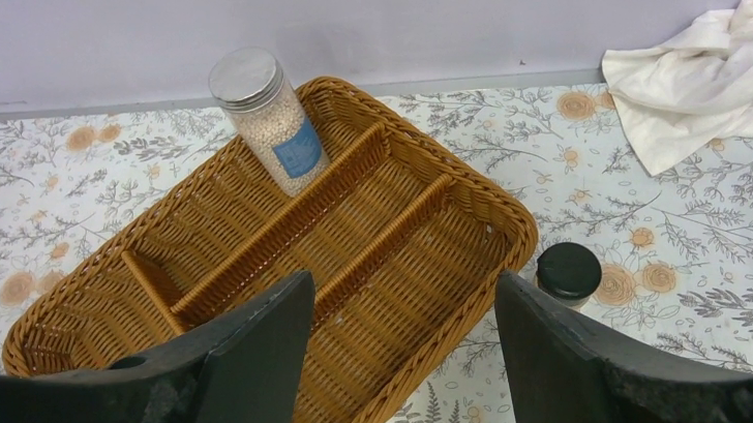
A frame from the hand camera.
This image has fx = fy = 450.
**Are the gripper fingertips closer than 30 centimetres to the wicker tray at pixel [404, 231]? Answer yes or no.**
yes

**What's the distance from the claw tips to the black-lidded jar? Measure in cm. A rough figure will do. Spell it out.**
nineteen centimetres

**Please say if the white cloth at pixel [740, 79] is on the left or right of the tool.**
right

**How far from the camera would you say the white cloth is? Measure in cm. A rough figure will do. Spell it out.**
thirty-seven centimetres

